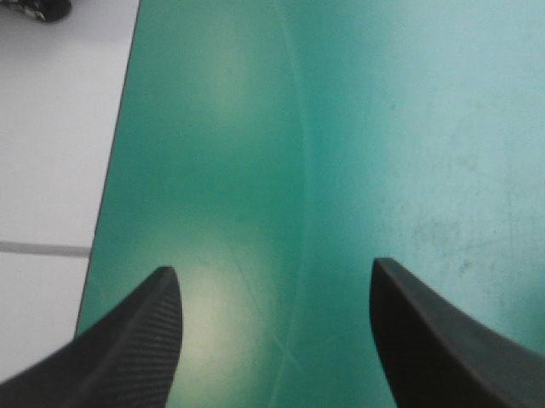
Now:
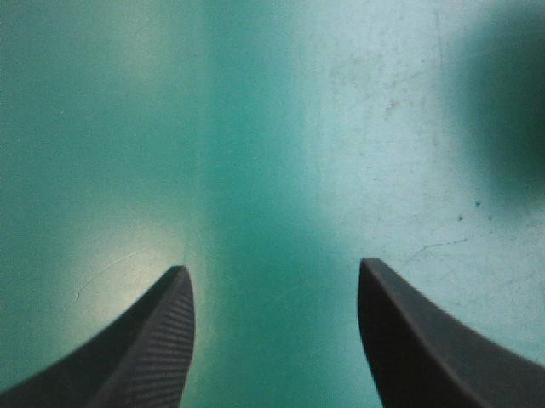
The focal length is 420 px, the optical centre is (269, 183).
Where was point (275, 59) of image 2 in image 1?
[369, 214]
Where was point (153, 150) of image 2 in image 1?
[268, 275]
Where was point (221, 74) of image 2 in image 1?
[325, 221]
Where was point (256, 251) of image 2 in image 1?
[343, 372]
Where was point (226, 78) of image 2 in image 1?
[329, 225]
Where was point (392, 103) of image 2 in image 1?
[466, 263]
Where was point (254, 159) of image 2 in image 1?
[346, 294]
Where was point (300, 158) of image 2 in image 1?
hidden
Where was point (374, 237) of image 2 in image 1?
hidden
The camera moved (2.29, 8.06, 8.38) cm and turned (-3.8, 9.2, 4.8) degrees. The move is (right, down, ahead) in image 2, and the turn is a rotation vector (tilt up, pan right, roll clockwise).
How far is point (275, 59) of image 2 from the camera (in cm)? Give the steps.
Same point in image 1: (369, 214)
Lens distortion: small
Without the rotation = (369, 214) rotated by (3.8, -9.2, -4.8) degrees = (301, 180)
Parallax in y = 180 - 59 = 121 px
Pixels from centre = 180 - 183 = -3 px
Depth = (focal length · move down - pixels from centre · move ahead) / parallax = (420 · 8.06 - (-3) · 8.38) / 121 = (3385.2 - (-25.14)) / 121 = 3410.34 / 121 = 28.2 cm
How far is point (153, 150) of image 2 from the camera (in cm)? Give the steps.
Same point in image 1: (268, 275)
Lens distortion: small
Without the rotation = (268, 275) rotated by (3.8, -9.2, -4.8) degrees = (207, 250)
Parallax in y = 250 - 150 = 100 px
Pixels from centre = 250 - 183 = 67 px
Depth = (focal length · move down - pixels from centre · move ahead) / parallax = (420 · 8.06 - 67 · 8.38) / 100 = (3385.2 - 561.46) / 100 = 2823.74 / 100 = 28.2 cm
